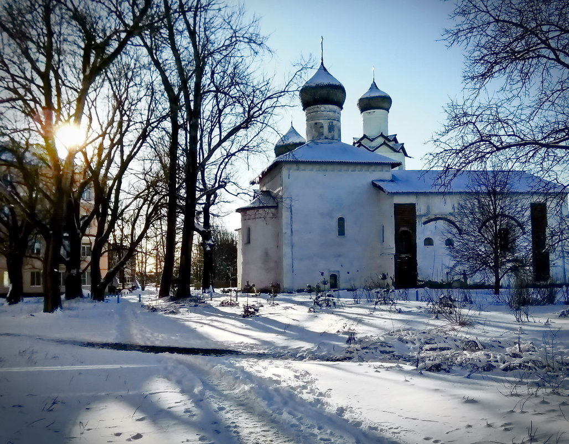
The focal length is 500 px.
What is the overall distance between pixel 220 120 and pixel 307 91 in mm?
11683

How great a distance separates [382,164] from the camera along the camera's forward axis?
3034 cm

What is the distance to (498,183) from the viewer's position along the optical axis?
18781 mm

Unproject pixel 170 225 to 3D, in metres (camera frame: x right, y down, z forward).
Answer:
(-4.56, 0.13, 19.77)

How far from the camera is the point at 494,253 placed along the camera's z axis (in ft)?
61.6

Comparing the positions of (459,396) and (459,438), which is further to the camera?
(459,396)

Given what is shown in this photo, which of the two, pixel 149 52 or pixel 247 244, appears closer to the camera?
pixel 149 52

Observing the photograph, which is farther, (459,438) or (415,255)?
(415,255)

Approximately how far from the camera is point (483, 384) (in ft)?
17.5

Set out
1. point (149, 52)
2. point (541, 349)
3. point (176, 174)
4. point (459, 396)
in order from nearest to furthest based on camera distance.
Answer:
point (459, 396)
point (541, 349)
point (149, 52)
point (176, 174)

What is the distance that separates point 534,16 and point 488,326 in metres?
6.03

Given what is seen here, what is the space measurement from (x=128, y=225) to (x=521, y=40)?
2214cm

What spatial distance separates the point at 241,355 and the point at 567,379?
503cm

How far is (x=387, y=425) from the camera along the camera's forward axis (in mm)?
4152

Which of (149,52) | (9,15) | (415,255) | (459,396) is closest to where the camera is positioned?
(459,396)

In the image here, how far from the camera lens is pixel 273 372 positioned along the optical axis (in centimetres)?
654

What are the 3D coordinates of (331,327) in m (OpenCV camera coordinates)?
(1.05, 2.33, 10.96)

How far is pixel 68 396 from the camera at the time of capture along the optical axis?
507cm

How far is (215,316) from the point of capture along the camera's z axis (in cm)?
1459

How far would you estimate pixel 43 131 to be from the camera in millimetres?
13172

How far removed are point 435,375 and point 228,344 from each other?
4.80 meters

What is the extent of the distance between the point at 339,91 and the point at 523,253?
15.4 meters

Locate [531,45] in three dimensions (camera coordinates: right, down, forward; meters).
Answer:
(4.83, -3.45, 9.70)
